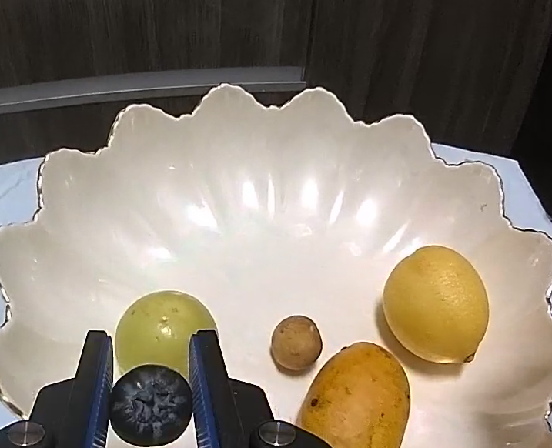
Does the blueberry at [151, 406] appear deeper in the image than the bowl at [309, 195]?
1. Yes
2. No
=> 2
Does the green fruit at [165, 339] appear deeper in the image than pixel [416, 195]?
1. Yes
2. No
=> 2
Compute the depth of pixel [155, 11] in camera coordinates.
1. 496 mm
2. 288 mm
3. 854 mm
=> 1
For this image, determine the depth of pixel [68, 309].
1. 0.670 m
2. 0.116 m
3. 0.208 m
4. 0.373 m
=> 3
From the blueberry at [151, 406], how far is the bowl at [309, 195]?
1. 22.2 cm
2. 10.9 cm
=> 1
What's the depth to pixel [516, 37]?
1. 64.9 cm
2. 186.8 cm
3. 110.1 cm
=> 1
